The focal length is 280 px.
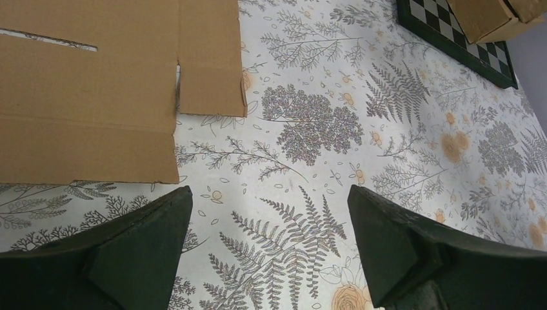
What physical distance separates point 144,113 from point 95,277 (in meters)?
0.172

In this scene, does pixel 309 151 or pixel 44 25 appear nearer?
pixel 44 25

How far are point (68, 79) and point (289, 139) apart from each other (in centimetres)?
18.7

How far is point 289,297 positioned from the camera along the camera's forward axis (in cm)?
23.0

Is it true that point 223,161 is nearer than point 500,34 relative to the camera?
Yes

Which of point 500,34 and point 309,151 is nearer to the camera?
point 309,151

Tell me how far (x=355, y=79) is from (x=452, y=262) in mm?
321

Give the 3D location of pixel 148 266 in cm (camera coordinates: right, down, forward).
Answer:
(-4.5, 3.9, 9.8)

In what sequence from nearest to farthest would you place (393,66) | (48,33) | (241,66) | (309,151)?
(48,33)
(241,66)
(309,151)
(393,66)

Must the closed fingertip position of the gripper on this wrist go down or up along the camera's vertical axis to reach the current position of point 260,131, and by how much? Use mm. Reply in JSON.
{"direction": "up", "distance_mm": 44}

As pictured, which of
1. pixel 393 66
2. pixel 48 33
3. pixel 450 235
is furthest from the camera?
pixel 393 66

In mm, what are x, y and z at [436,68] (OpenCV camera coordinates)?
(269, -148, 458)

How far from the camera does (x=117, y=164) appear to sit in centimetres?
18.7

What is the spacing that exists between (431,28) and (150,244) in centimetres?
52.1

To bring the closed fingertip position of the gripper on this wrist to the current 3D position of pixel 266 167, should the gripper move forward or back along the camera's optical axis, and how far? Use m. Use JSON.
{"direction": "forward", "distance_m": 0.107}

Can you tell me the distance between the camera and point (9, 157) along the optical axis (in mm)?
169

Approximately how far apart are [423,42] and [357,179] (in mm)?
314

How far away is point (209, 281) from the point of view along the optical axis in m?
0.206

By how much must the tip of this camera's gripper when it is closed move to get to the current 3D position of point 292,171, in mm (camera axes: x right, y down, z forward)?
(19, -6, 119)

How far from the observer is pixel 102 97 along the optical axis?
0.207m

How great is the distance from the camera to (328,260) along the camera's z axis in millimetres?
257

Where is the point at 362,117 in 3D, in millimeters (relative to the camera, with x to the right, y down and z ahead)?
(106, -50, 338)

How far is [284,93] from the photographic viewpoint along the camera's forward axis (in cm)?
29.2

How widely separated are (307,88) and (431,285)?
0.261 meters

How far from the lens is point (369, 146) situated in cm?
32.8

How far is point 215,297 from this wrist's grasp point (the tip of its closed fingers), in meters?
0.109

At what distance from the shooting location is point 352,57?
364 mm
